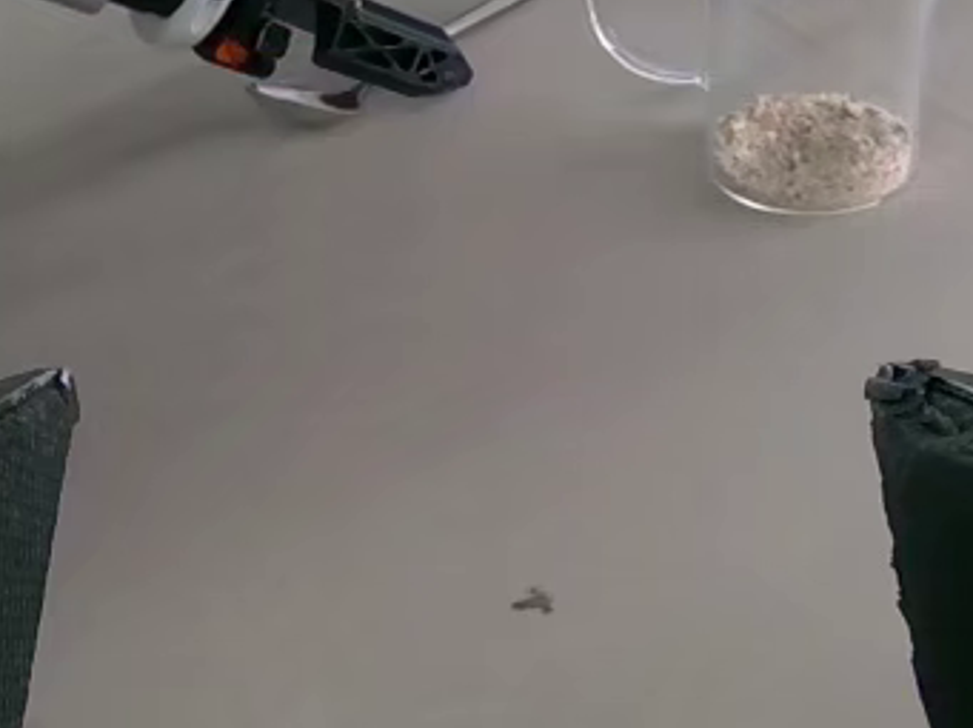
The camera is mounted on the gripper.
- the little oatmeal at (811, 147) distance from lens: 30.3 centimeters
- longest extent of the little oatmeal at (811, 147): 5.2 centimeters
